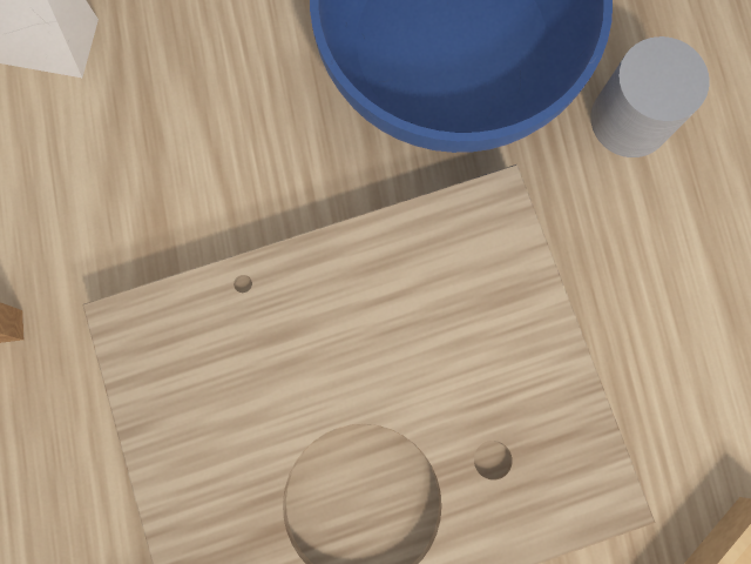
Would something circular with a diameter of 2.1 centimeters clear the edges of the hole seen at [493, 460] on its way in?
nope
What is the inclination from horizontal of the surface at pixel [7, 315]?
90 degrees
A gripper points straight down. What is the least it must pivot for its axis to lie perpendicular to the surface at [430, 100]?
0 degrees
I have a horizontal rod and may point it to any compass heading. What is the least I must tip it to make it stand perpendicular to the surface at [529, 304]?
90 degrees
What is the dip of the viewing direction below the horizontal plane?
79 degrees
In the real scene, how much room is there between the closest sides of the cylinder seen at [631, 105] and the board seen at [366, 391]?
3.7 centimeters
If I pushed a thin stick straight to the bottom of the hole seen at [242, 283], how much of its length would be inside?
0.3 centimeters
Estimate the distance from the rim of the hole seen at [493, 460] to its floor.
0.5 centimeters
